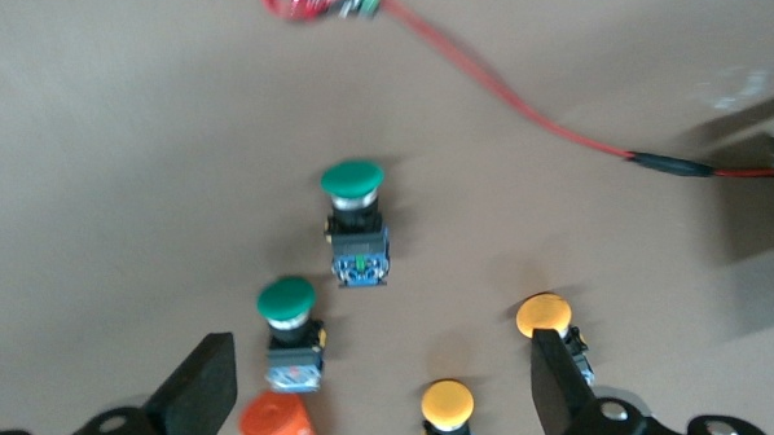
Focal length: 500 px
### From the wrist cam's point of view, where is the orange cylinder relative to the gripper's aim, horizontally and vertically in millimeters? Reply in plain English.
In the wrist camera view, aligning the jaws with the orange cylinder takes a move of 89mm left and 151mm down.

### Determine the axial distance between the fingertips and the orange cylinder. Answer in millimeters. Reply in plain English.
Depth-wise, along the approach, the orange cylinder lies in front of the fingers by 178mm.

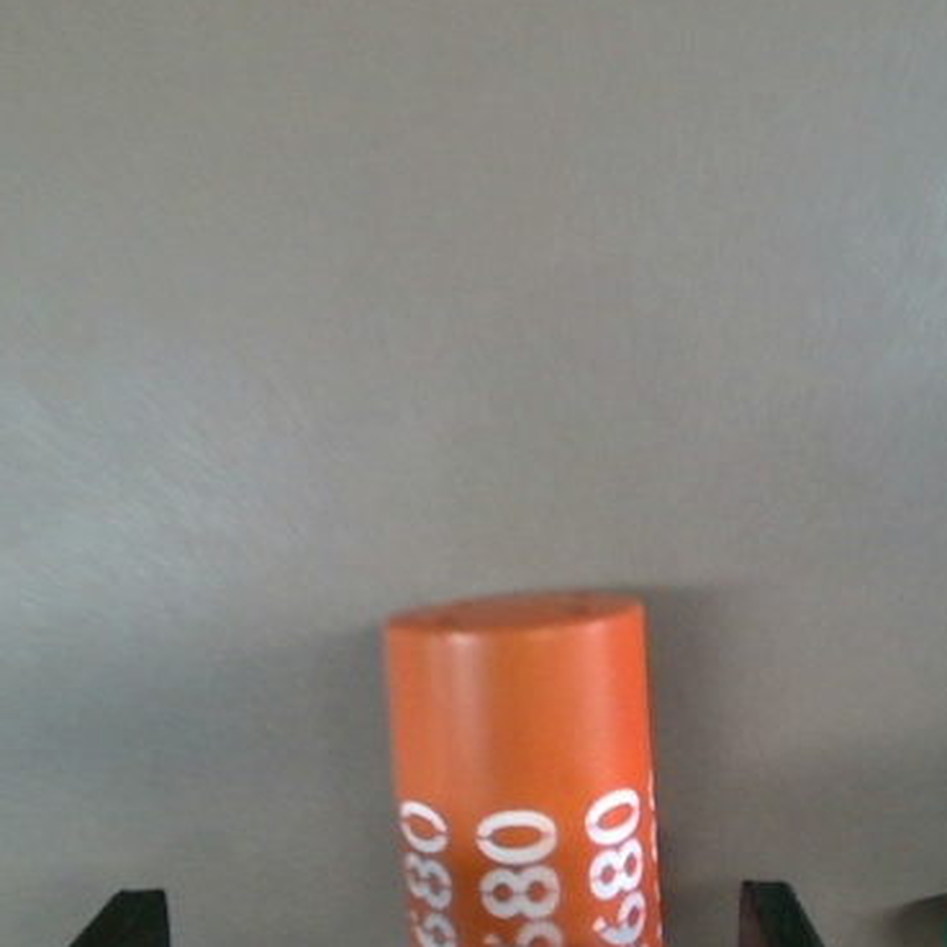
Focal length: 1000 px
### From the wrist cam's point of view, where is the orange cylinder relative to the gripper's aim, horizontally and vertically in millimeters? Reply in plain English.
In the wrist camera view, aligning the jaws with the orange cylinder takes a move of 11mm right and 8mm up.

